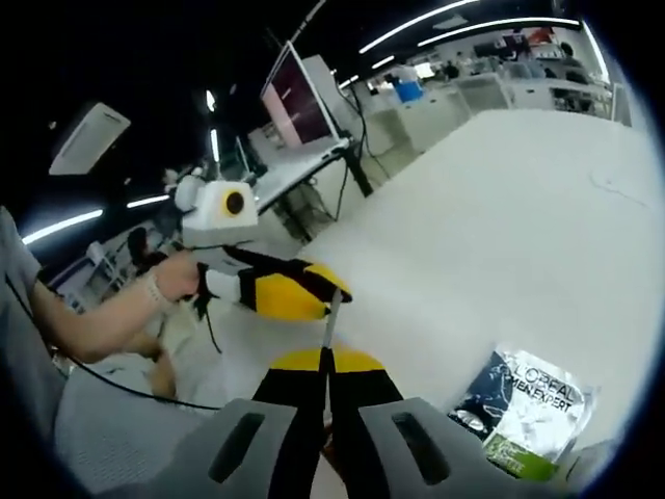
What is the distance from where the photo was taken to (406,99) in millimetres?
2157

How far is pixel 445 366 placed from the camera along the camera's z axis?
143 millimetres

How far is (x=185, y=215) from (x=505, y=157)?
54.3 centimetres

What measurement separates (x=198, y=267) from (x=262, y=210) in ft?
0.738

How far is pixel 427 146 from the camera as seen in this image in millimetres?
2283

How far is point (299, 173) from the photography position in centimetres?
39.0

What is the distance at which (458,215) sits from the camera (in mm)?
272

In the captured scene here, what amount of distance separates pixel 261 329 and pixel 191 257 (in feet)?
0.515

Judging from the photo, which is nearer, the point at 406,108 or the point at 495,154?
the point at 495,154

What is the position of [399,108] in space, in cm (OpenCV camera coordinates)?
(86.6, -175.2, 221.2)

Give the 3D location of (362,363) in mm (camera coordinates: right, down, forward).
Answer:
(15, 51, 89)

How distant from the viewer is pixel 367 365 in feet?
0.287

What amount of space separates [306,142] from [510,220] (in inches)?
19.20

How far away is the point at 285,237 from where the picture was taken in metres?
1.774

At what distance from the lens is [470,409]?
0.336ft

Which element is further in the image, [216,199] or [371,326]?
[371,326]

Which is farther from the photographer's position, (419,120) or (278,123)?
(419,120)

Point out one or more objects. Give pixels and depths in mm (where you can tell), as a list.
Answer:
- thin silver sachet (329, 320)
- monitor (301, 99): 387 mm
- green-edged packet (514, 453)
- white table (499, 229): 212 mm
